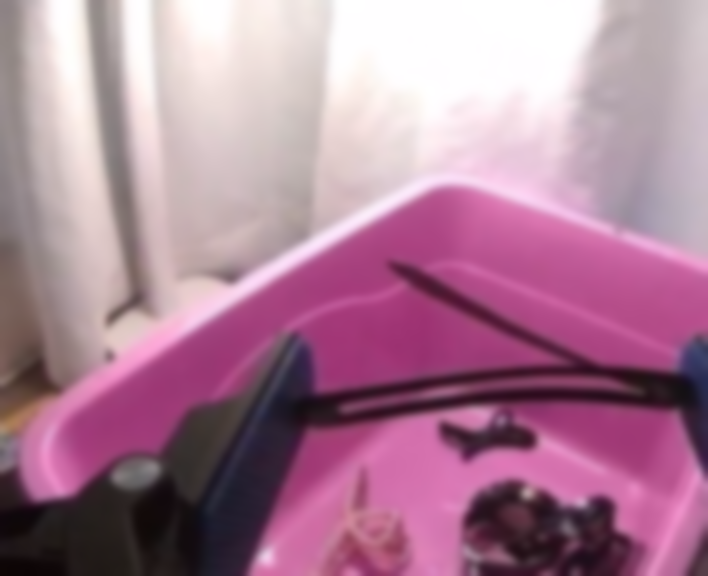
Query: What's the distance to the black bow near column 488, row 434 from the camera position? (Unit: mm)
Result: 509
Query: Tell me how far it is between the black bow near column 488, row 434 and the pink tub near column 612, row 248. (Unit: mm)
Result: 179
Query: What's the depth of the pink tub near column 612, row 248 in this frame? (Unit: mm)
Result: 418
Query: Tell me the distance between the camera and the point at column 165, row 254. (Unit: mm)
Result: 576
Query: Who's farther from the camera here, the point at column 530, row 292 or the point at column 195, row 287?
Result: point at column 195, row 287
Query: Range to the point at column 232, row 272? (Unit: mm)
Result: 666
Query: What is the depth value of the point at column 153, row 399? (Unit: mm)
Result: 329
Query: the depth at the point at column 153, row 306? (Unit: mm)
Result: 599
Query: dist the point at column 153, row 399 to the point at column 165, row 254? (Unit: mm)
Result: 268
